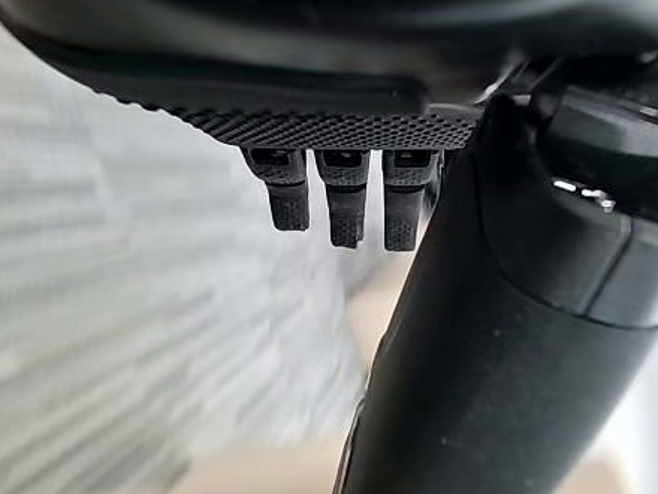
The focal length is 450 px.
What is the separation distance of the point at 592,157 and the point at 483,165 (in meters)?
0.013

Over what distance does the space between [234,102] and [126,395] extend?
3.671 ft

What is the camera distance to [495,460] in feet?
0.208

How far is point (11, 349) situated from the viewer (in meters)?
0.860

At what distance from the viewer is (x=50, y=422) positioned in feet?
2.926

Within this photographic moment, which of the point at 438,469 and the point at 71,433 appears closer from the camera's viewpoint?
the point at 438,469

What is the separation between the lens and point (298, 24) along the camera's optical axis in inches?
1.95

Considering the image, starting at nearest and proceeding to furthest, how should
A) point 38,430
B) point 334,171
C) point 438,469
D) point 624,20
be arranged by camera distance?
point 624,20 < point 438,469 < point 334,171 < point 38,430

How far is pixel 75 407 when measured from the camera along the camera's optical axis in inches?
37.01

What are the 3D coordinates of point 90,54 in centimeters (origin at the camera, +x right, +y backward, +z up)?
(-2.9, -5.9, 2.4)

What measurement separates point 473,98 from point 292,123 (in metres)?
0.043

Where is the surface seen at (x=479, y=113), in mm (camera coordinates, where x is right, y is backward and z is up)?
(25, -73, 23)

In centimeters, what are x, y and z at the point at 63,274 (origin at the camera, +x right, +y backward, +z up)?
(-51.8, -98.0, -5.3)

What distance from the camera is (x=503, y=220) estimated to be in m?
0.053

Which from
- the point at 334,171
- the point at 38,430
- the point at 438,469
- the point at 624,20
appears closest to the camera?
the point at 624,20

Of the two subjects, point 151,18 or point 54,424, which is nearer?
point 151,18

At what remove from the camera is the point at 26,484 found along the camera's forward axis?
833mm

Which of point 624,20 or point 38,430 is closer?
point 624,20

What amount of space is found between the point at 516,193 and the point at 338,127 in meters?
0.049

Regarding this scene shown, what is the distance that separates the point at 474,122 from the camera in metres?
0.082

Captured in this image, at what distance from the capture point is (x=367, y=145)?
102 millimetres

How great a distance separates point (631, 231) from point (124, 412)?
1.143 metres
